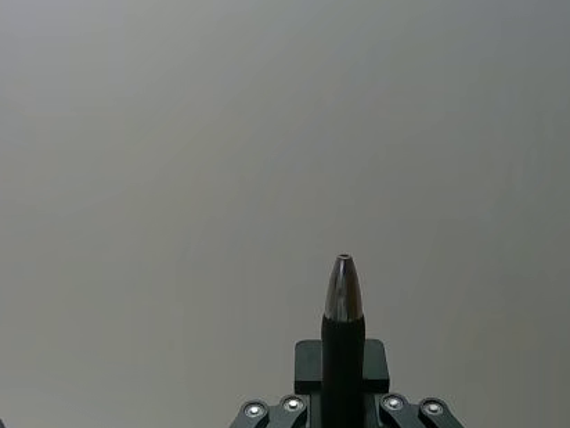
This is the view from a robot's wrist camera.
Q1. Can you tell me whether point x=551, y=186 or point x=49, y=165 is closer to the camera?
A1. point x=551, y=186

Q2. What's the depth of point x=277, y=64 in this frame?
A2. 37.8 cm

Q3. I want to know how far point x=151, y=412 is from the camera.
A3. 46.1 cm

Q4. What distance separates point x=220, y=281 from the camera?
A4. 41.5 cm

